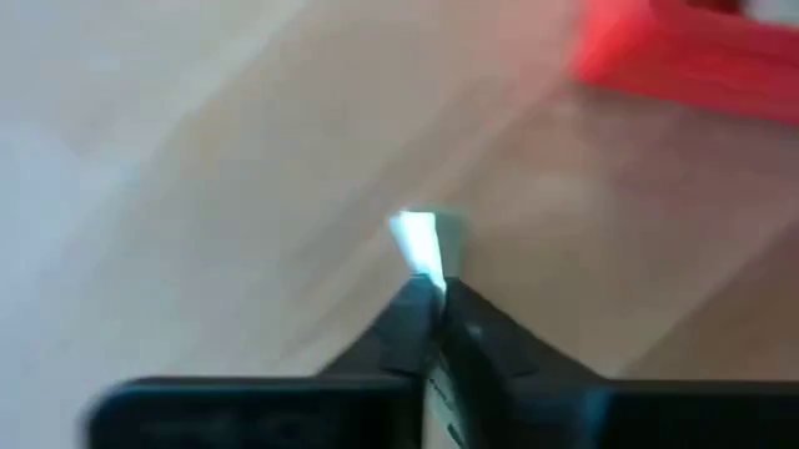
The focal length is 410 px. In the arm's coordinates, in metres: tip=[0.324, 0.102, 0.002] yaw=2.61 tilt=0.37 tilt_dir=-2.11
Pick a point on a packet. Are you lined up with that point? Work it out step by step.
Packet: pixel (426, 271)
Going straight down, the gripper lands at: (438, 297)
Offset right in the image: about -0.003 m
Offset up in the image: about 0.007 m
Image right, in the arm's axes = (cos(yaw), sin(yaw)) = (cos(2.61), sin(2.61)) = (-0.862, 0.507)
Image up, in the arm's axes = (-sin(yaw), cos(yaw)) = (-0.507, -0.862)
Move = offset right * image right + offset up * image up = -0.003 * (-0.862, 0.507) + 0.007 * (-0.507, -0.862) = (-0.001, -0.008) m
Target = tip + move = (0.324, 0.102) + (-0.001, -0.008) = (0.323, 0.094) m
Distance to move = sqrt((-0.001)^2 + (-0.008)^2) = 0.008 m
Lined up (within 0.02 m)? 0.008 < 0.02, so yes
